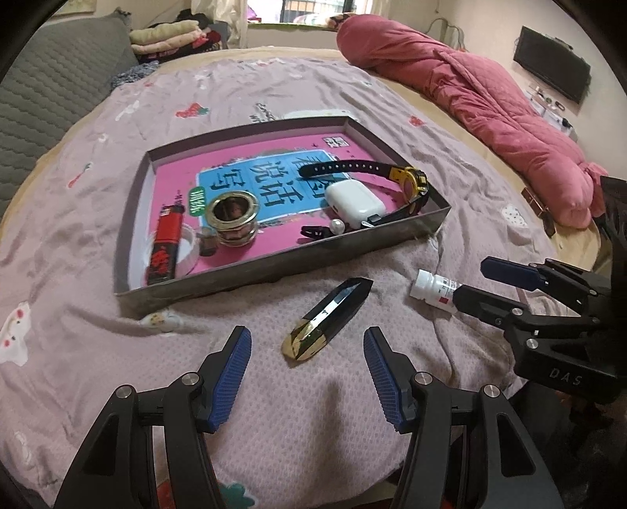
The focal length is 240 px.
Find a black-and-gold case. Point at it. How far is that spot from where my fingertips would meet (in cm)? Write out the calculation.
Where the fingertips would meet: pixel (309, 331), depth ≈ 13.1 cm
Black-and-gold case: pixel (327, 319), depth ≈ 16.4 cm
Ahead = object depth − fingertip depth = 16.4 − 13.1 = 3.3 cm
Right of the fingertips ≈ 1.3 cm
Down from the fingertips ≈ 0.0 cm
Distance = √(ahead² + right² + down²) = √(3.3² + 1.3² + 0.0²) = 3.5 cm
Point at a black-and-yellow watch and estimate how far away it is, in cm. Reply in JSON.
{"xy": [407, 184], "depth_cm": 22.5}
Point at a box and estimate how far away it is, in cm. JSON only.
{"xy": [274, 262], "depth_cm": 16.4}
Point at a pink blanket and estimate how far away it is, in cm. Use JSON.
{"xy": [117, 333], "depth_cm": 13.9}
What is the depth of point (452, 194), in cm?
28.9
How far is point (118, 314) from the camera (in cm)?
14.4
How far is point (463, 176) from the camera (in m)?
0.314
